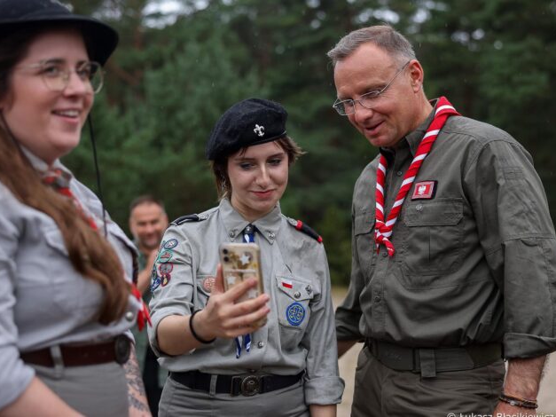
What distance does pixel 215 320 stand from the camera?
106 inches

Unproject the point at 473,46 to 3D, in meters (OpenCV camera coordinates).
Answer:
(7.69, -6.38, 29.60)

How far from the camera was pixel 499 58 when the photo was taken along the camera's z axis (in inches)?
940

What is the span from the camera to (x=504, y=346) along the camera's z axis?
3.40 m

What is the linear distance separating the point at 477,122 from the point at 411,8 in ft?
90.9

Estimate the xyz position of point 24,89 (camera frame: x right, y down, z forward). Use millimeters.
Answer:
(-718, -338, 2083)

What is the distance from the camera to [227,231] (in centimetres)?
360

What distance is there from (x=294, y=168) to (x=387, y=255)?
88.4ft

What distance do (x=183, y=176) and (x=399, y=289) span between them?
64.8 feet

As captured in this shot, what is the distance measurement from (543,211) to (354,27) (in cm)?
2794

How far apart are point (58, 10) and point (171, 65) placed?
80.6 feet

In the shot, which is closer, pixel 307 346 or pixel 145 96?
pixel 307 346

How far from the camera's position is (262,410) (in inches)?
130

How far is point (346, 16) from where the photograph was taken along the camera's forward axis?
3003 cm

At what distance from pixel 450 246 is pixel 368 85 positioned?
0.92m

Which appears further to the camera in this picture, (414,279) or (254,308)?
(414,279)

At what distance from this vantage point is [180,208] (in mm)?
23209

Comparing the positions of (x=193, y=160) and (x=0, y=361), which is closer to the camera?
(x=0, y=361)

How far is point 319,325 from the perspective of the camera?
359cm

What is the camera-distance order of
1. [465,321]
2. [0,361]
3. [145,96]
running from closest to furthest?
[0,361] < [465,321] < [145,96]

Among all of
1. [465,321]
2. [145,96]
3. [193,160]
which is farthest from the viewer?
[145,96]

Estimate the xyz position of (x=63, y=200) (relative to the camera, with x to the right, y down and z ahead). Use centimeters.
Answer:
(-61, -2, 211)

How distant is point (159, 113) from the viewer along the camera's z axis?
25.8m
